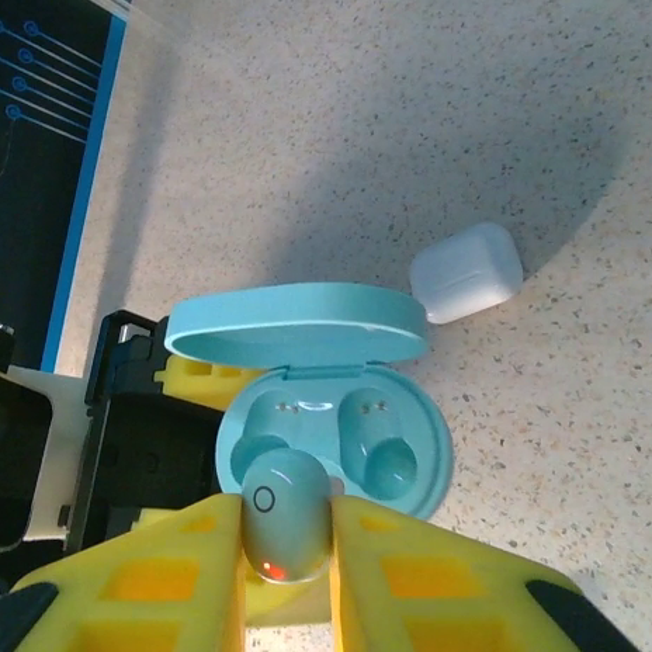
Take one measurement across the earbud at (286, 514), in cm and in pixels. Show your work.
Physical size ≈ 2.1 cm
Endpoints: (286, 448), (286, 582)
Size in the image = 582 − 448 = 134 px
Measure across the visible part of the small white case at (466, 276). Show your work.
Physical size ≈ 4.4 cm
Endpoints: (450, 236), (480, 310)
Size in the image = √((480 − 450)² + (310 − 236)²) = 80 px
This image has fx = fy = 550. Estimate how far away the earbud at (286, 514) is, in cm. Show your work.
Distance = focal length × physical size / size in the image = 550 × 2.1 / 134 = 8.6 cm
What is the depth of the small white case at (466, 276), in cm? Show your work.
Distance = focal length × physical size / size in the image = 550 × 4.4 / 80 = 30.2 cm
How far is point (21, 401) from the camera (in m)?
0.145
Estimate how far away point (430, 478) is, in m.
0.114
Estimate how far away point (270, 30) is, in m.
0.480
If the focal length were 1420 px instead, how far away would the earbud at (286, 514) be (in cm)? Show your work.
Distance = focal length × physical size / size in the image = 1420 × 2.1 / 134 = 22.3 cm
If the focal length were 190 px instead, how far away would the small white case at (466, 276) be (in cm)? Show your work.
Distance = focal length × physical size / size in the image = 190 × 4.4 / 80 = 10.5 cm
